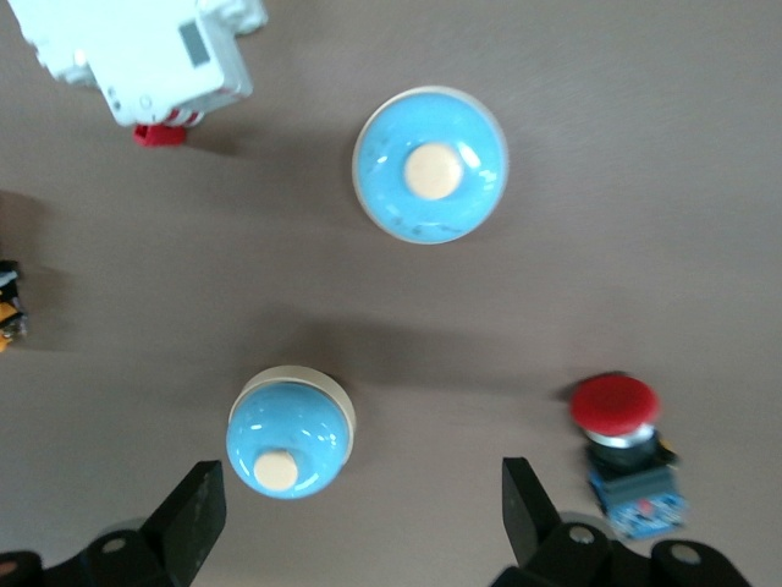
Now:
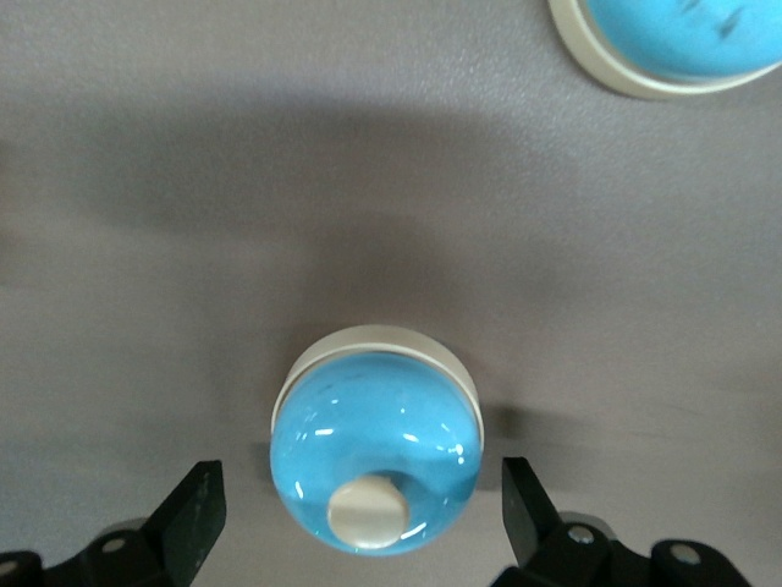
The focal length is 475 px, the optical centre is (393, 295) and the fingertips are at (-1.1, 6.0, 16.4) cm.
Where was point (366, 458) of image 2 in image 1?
[277, 441]
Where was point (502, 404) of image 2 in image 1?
[369, 410]
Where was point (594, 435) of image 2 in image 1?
[423, 427]
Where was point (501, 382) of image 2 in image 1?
[367, 397]
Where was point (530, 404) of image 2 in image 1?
[382, 409]
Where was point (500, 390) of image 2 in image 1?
[366, 402]
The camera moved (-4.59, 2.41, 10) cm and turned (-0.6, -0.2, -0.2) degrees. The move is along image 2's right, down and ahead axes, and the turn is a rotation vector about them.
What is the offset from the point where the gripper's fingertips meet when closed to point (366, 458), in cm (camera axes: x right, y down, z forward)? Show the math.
In image 1: (277, 441)
Lens distortion: small
With the camera's turn undone = (277, 441) rotated by (0.6, 0.2, 0.2) degrees = (279, 435)
Shift in x = 279 − 366 = -87 px
Pixels from centre = 279 − 393 = -114 px
Depth = (focal length × move right − pixels from centre × move ahead) ÷ shift = (475 × (-4.59) − (-114) × 10) ÷ (-87) = (-2180.25 − (-1140)) ÷ (-87) = -1040.25 ÷ (-87) = 12.0 cm
Right of the camera = (x − centre x) × depth ÷ focal length = (366 − 393) × 12.0 ÷ 475 = -0.7 cm
Down from the camera = (y − centre y) × depth ÷ focal length = (458 − 295) × 12.0 ÷ 475 = 4.1 cm
Offset = (right, down, depth) − fingertips = (-0.7, 4.1, 12.0) − (-1.1, 6.0, 16.4) = (0.4, -1.9, -4.4) cm
Between the fingers? no
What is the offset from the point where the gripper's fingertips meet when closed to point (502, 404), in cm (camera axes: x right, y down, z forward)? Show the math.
In image 1: (369, 410)
Lens distortion: small
With the camera's turn undone = (369, 410) rotated by (0.6, 0.2, 0.2) degrees = (370, 405)
Shift in x = 370 − 502 = -132 px
Pixels from centre = 370 − 393 = -23 px
Depth = (focal length × move right − pixels from centre × move ahead) ÷ shift = (475 × (-4.59) − (-23) × 10) ÷ (-132) = (-2180.25 − (-230)) ÷ (-132) = -1950.25 ÷ (-132) = 14.8 cm
Right of the camera = (x − centre x) × depth ÷ focal length = (502 − 393) × 14.8 ÷ 475 = 3.4 cm
Down from the camera = (y − centre y) × depth ÷ focal length = (404 − 295) × 14.8 ÷ 475 = 3.4 cm
Offset = (right, down, depth) − fingertips = (3.4, 3.4, 14.8) − (-1.1, 6.0, 16.4) = (4.5, -2.6, -1.6) cm
Between the fingers? no
